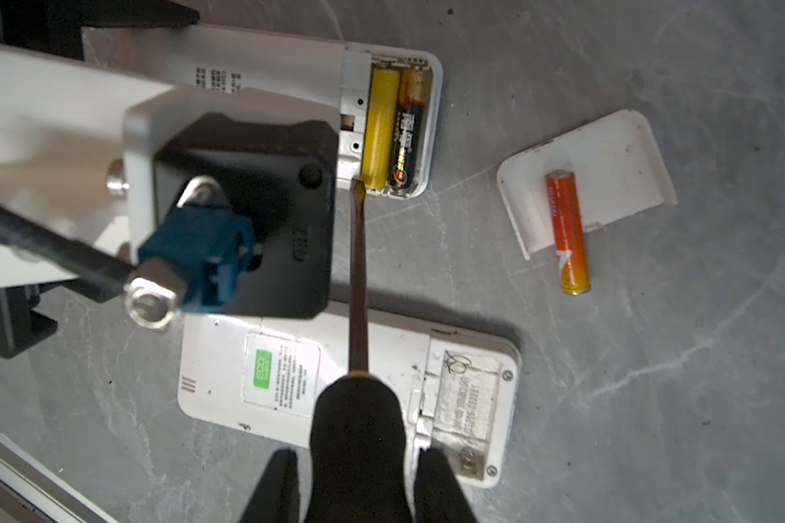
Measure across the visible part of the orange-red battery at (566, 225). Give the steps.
True size ≈ 4.4 cm
Opposite edges: (558, 170), (577, 294)
Size in pixels = √((577 − 558)² + (294 − 170)²) = 125 px
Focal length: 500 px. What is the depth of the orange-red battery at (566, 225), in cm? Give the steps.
Distance from the camera = focal length × true size / size in pixels = 500 × 4.4 / 125 = 17.6 cm
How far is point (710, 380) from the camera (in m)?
0.188
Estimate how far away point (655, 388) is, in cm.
19.2
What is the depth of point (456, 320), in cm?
20.5
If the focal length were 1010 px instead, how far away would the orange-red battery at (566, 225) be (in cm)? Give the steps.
Distance from the camera = focal length × true size / size in pixels = 1010 × 4.4 / 125 = 35.6 cm
